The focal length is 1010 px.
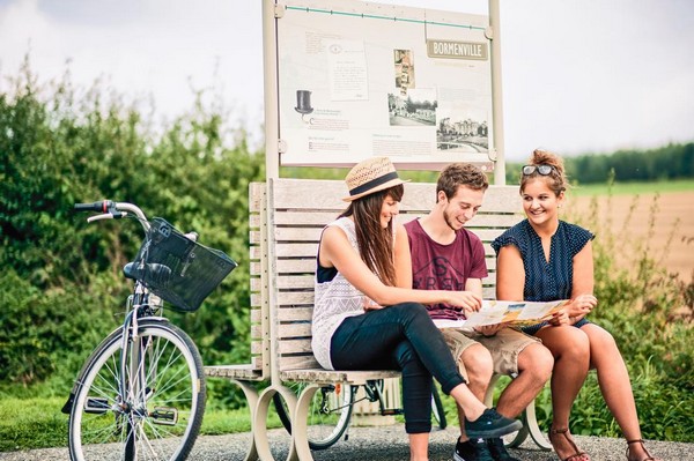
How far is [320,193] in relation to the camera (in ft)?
16.6

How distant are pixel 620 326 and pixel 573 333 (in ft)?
9.70

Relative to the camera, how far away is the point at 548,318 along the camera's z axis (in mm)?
4375

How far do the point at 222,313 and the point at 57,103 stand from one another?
2516mm

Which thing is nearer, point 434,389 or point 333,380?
point 333,380

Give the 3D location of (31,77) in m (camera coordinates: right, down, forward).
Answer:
(-2.91, -1.41, 9.37)

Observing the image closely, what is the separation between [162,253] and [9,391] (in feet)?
15.7

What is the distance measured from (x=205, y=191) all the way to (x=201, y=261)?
17.3ft

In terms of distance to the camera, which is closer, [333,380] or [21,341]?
[333,380]

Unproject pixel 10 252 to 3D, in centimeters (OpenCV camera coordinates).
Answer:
(-305, 20, 920)

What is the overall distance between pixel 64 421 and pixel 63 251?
3.24 m

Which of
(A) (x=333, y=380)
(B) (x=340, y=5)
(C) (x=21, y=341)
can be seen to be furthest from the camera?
(C) (x=21, y=341)

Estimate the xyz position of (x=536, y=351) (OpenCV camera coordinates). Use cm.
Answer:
(82, 53, 438)

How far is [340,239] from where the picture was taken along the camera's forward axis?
4383mm

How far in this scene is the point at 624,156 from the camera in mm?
10352

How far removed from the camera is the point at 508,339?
4.53 m

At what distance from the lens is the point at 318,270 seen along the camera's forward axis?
4594 millimetres

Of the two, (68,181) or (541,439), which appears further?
(68,181)

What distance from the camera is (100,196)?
30.5 ft

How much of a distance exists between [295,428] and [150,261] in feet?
3.16

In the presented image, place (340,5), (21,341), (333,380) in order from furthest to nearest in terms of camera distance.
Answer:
(21,341)
(340,5)
(333,380)

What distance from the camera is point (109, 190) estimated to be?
374 inches

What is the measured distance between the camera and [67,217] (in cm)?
941
